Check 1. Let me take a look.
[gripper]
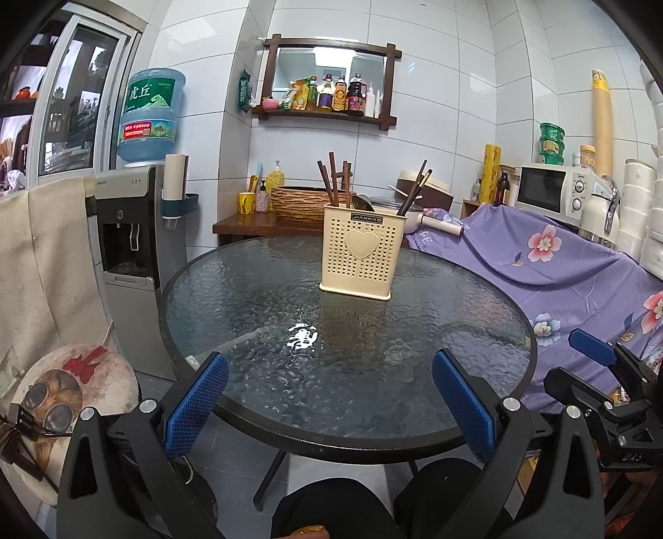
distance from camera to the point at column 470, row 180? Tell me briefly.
The depth is 132.0 centimeters.
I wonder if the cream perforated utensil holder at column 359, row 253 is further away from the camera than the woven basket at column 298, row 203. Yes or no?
No.
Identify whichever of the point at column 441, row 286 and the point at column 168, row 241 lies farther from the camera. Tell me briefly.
It would be the point at column 168, row 241.
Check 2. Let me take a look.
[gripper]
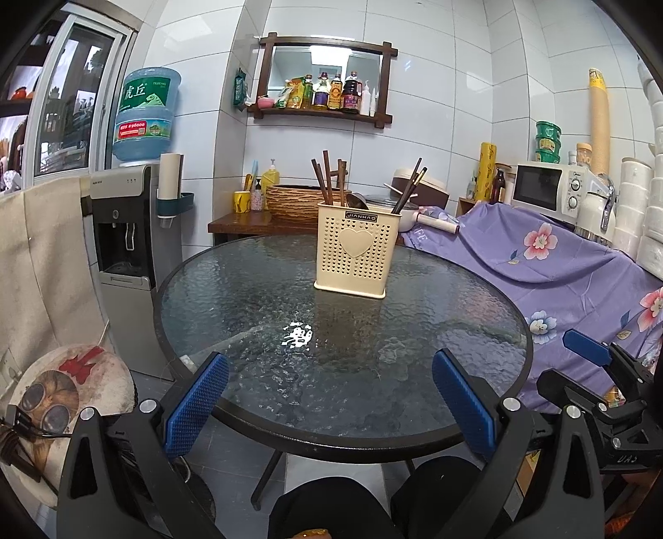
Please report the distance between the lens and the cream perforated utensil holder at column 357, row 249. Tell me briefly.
Its depth is about 43.2 centimeters.
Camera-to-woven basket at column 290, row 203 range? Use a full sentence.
The woven basket at column 290, row 203 sits about 96.2 centimeters away.
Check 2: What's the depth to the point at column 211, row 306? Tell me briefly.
Looks like 37.7 centimeters.
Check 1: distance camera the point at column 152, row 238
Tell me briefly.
Maybe 74.5 centimeters.
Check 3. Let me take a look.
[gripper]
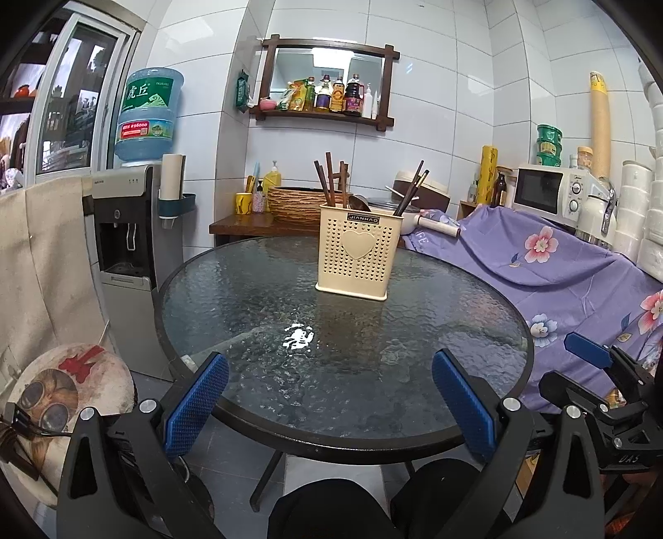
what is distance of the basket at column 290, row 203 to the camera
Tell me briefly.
Roughly 96.4 centimeters.
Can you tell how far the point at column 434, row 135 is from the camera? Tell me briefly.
That's 122.8 centimeters.
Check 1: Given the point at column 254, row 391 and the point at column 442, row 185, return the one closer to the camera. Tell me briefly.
The point at column 254, row 391, I think.
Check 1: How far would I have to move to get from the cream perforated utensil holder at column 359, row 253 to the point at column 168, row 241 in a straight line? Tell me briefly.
I'd say 81.5 centimeters.
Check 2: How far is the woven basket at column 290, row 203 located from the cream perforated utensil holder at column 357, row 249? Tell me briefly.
About 61.9 centimeters.
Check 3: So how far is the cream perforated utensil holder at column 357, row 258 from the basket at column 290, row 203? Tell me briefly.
62.2 centimeters or so.
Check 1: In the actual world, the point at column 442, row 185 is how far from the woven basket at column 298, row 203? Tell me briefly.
Straight line: 74.5 centimeters.
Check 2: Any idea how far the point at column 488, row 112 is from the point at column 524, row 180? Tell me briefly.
Looks like 65.5 centimeters.
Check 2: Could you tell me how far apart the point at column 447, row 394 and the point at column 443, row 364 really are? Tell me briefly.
I get 1.4 centimeters.
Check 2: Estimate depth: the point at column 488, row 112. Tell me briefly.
Maybe 114.0 centimeters.
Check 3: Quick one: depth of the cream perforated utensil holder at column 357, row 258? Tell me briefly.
Somewhere near 43.8 centimeters.
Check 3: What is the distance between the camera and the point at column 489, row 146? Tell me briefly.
Close to 108.3 centimeters.
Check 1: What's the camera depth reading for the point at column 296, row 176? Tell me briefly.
131.0 centimeters or so.
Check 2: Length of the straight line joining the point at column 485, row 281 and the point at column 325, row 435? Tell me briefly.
I get 62.1 centimeters.
